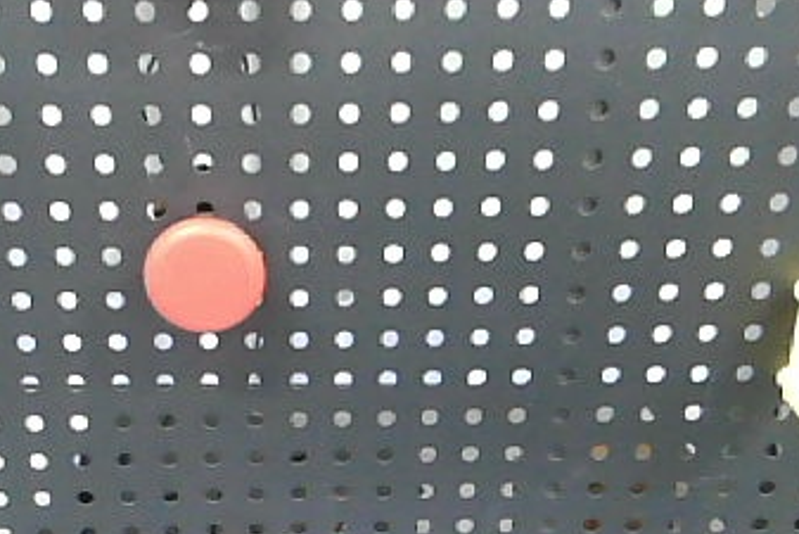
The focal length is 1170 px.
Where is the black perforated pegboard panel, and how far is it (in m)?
(69, 380), 0.410 m
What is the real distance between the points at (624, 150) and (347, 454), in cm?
14.2
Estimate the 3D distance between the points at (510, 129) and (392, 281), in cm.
6.3
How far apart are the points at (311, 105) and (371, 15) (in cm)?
3.3
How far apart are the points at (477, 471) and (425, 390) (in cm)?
3.9
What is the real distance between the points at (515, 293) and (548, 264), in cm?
1.4
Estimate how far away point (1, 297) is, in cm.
39.6
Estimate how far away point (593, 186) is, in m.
0.384
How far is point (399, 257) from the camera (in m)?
0.394
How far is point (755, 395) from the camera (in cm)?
42.4
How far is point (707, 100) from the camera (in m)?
0.374
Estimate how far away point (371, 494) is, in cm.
43.6
